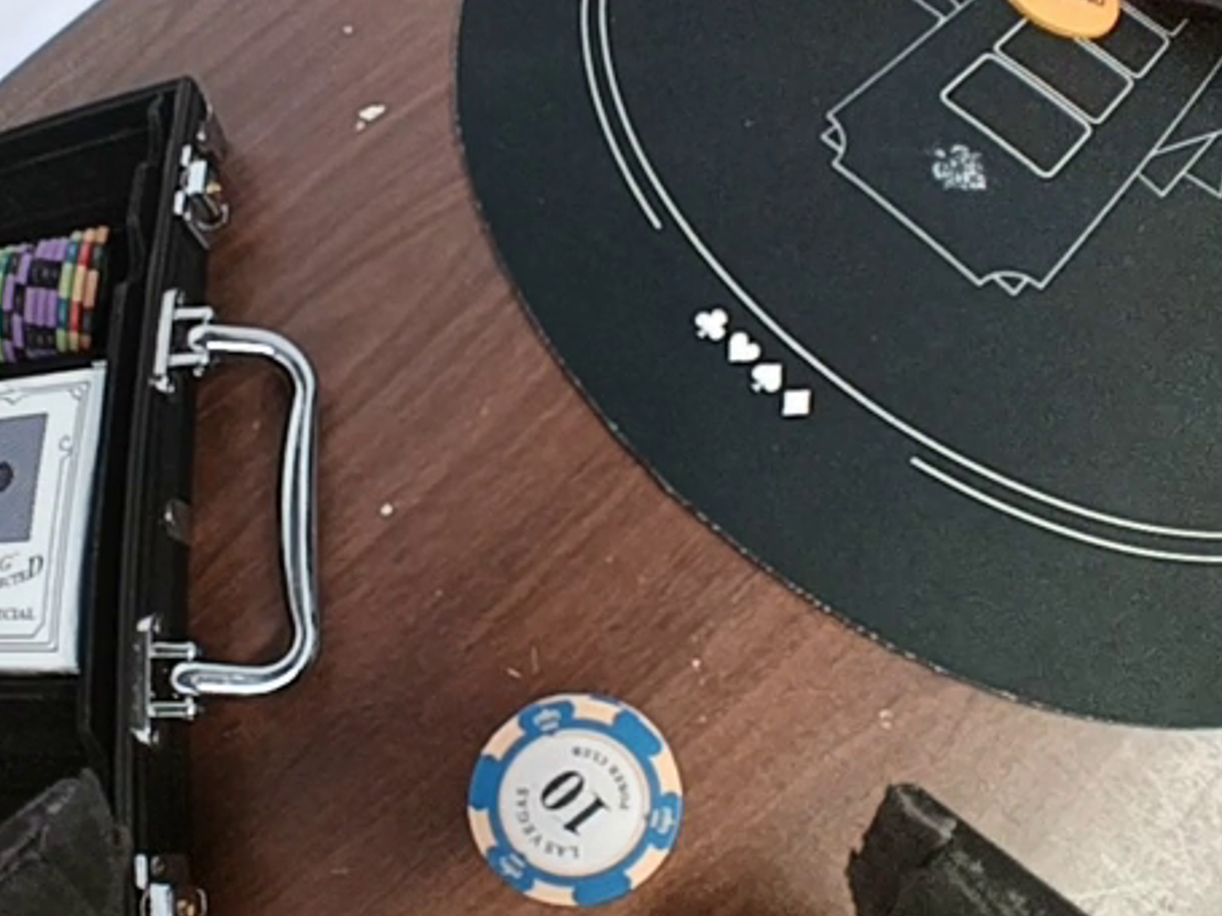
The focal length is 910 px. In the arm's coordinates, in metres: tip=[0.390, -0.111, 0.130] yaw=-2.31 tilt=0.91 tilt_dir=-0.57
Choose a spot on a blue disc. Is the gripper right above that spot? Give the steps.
Blue disc: pixel (576, 804)
Spot straight below the gripper: (561, 834)
Gap right in the image ≈ 0.003 m
Gap up in the image ≈ 0.006 m
Image right, in the arm's axes = (cos(yaw), sin(yaw)) = (cos(-2.31), sin(-2.31)) = (-0.674, -0.739)
Image up, in the arm's axes = (-sin(yaw), cos(yaw)) = (0.739, -0.674)
Move = gap right * image right + gap up * image up = 0.003 * (-0.674, -0.739) + 0.006 * (0.739, -0.674) = (0.002, -0.006) m
Target = tip + move = (0.390, -0.111) + (0.002, -0.006) = (0.392, -0.117) m
Distance to move = sqrt(0.002^2 + (-0.006)^2) = 0.006 m
Lined up (within 0.02 m)? 0.006 < 0.02, so yes
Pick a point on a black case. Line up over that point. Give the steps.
Black case: pixel (116, 729)
Spot straight below the gripper: (561, 834)
Gap right in the image ≈ -0.107 m
Gap up in the image ≈ 0.018 m
Image right, in the arm's axes = (cos(yaw), sin(yaw)) = (cos(-2.31), sin(-2.31)) = (-0.674, -0.739)
Image up, in the arm's axes = (-sin(yaw), cos(yaw)) = (0.739, -0.674)
Move = gap right * image right + gap up * image up = -0.107 * (-0.674, -0.739) + 0.018 * (0.739, -0.674) = (0.085, 0.067) m
Target = tip + move = (0.390, -0.111) + (0.085, 0.067) = (0.475, -0.044) m
Distance to move = sqrt(0.085^2 + 0.067^2) = 0.108 m
Lined up before moving (within 0.02 m)? 0.108 >= 0.02, so no
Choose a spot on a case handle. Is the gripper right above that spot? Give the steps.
Case handle: pixel (194, 342)
Spot straight below the gripper: (561, 834)
Gap right in the image ≈ -0.102 m
Gap up in the image ≈ 0.126 m
Image right, in the arm's axes = (cos(yaw), sin(yaw)) = (cos(-2.31), sin(-2.31)) = (-0.674, -0.739)
Image up, in the arm's axes = (-sin(yaw), cos(yaw)) = (0.739, -0.674)
Move = gap right * image right + gap up * image up = -0.102 * (-0.674, -0.739) + 0.126 * (0.739, -0.674) = (0.162, -0.010) m
Target = tip + move = (0.390, -0.111) + (0.162, -0.010) = (0.552, -0.121) m
Distance to move = sqrt(0.162^2 + (-0.010)^2) = 0.162 m
Lined up (within 0.02 m)? 0.162 >= 0.02, so no
